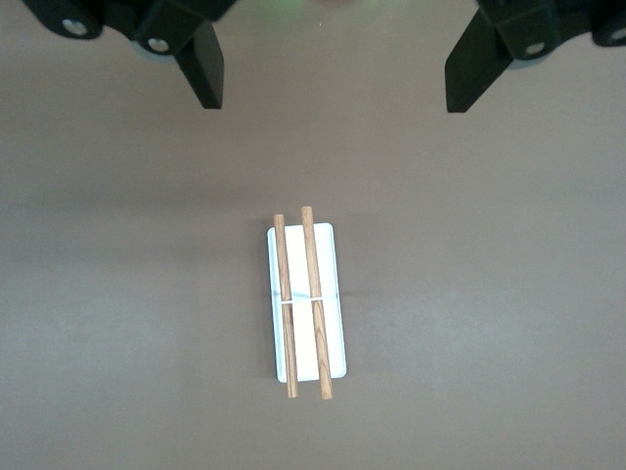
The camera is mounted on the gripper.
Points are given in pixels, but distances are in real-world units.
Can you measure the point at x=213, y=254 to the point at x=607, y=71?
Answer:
~761 millimetres
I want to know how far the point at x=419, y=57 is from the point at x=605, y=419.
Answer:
~658 millimetres
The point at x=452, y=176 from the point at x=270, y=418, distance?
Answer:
~487 millimetres
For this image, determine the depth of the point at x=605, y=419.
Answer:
~572 millimetres
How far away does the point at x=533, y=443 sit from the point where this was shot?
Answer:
~566 millimetres
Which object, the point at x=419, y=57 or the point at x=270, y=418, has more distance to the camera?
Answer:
the point at x=419, y=57
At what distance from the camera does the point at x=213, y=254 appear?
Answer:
~618 millimetres
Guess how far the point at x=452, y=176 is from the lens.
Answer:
~639 millimetres
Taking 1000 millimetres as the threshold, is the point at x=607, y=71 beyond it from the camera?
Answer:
no
